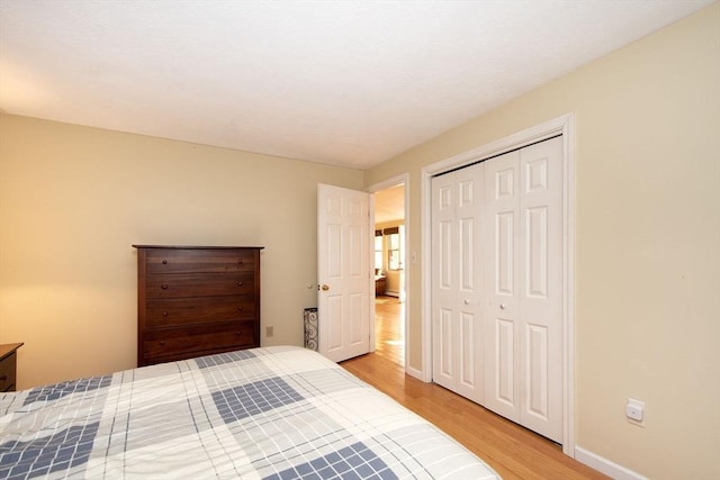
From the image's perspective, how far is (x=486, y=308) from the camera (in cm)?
256

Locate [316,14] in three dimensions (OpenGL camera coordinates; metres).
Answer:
(-0.21, 1.09, -1.49)

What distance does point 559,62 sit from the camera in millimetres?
1878

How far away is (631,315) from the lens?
171cm

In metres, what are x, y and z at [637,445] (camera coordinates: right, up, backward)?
(1.50, -1.11, -1.67)

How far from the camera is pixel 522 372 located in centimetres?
228

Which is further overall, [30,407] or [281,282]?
[281,282]

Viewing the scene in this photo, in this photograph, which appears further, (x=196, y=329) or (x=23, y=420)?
(x=196, y=329)

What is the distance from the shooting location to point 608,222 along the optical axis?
1.80 m

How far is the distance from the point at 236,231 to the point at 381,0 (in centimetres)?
271

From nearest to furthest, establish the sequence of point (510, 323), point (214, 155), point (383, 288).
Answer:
point (510, 323) < point (214, 155) < point (383, 288)

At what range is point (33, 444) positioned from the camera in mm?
980

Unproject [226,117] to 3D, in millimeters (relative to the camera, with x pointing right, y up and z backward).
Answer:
(-1140, 1048, -2648)

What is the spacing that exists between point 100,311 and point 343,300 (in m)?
2.35

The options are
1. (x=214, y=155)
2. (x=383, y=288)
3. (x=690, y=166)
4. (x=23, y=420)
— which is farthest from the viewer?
(x=383, y=288)

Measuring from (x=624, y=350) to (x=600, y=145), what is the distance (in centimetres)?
118

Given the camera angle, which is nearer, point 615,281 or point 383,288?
point 615,281

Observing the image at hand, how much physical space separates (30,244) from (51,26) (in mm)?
1926

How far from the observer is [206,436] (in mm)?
1020

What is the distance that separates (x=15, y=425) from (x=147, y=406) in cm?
40

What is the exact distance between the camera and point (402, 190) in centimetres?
534

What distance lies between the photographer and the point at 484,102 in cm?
238

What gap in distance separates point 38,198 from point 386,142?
3.13 m
